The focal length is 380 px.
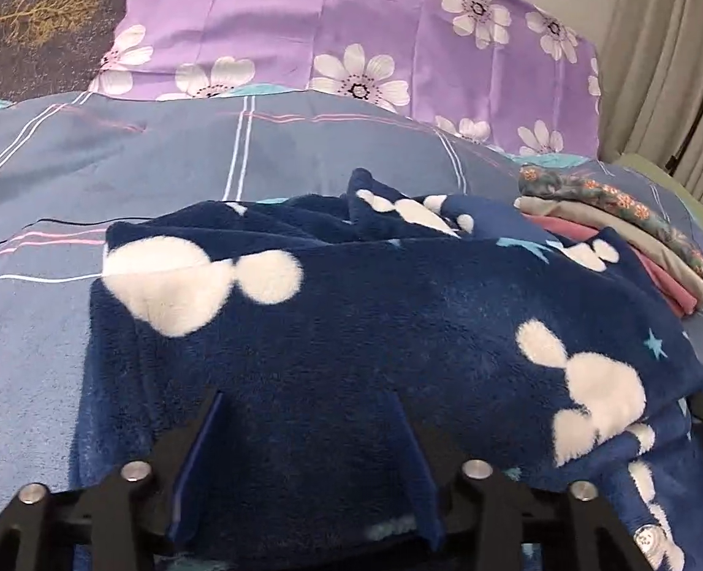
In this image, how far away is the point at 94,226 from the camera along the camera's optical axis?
230 millimetres

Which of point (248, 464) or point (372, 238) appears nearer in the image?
point (248, 464)

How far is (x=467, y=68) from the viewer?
2.838ft

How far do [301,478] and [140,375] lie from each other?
6.6 cm

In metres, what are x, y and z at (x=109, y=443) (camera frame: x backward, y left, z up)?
(-0.095, 0.076, -0.050)

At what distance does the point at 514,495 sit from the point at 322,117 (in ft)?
1.80

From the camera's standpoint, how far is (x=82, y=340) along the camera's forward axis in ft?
0.50

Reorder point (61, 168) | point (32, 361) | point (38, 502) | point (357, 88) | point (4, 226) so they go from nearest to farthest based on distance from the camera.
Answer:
point (38, 502), point (32, 361), point (4, 226), point (61, 168), point (357, 88)

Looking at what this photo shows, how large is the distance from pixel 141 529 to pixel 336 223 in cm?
20.1

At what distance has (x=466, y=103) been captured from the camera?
882 mm

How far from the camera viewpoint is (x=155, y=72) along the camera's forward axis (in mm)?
637

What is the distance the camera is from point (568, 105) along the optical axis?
0.97m

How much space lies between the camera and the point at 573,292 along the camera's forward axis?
0.20 m

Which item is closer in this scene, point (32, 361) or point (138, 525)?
point (138, 525)

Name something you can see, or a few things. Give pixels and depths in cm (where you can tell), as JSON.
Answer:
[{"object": "curtain", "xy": [695, 57]}, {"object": "dark pillow", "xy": [51, 21]}, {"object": "purple flowered pillow", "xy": [345, 27], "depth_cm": 75.5}, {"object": "dark blue fleece garment", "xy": [376, 321], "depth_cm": 15.1}]

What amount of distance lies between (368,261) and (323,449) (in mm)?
93

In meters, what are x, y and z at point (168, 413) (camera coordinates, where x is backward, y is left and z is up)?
(-0.108, 0.059, -0.042)

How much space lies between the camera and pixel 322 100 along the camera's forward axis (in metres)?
0.58
